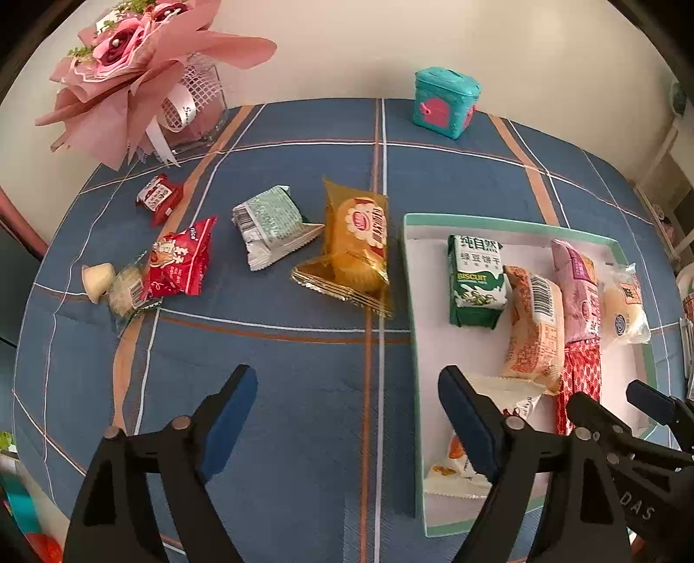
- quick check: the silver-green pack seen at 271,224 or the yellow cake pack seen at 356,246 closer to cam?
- The yellow cake pack
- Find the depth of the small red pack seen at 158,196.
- About 23.6 cm
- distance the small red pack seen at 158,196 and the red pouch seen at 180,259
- About 13.5 cm
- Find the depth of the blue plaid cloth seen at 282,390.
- About 17.4 cm
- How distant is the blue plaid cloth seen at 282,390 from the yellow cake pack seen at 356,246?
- About 10.9 cm
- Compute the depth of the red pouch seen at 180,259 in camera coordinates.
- About 17.9 cm
